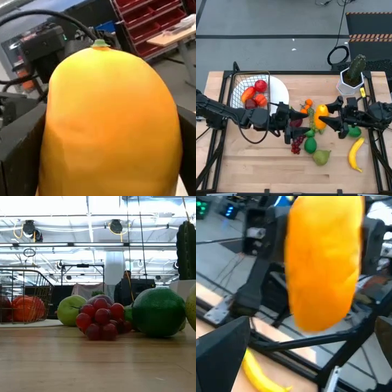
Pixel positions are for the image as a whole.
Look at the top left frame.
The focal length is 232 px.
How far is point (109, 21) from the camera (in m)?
4.305
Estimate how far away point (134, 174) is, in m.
0.076
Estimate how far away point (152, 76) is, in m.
0.091
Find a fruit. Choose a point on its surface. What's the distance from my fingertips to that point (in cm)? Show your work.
Where the fingertips would meet: pixel (105, 112), depth ≈ 10.9 cm
Fruit: pixel (104, 121), depth ≈ 7.8 cm
Ahead = object depth − fingertip depth = 7.8 − 10.9 = -3.1 cm
Right of the fingertips ≈ -0.3 cm
Down from the fingertips ≈ -0.2 cm
Straight-line distance = √(ahead² + right² + down²) = √((-3.1)² + (-0.3)² + (-0.2)²) = 3.1 cm
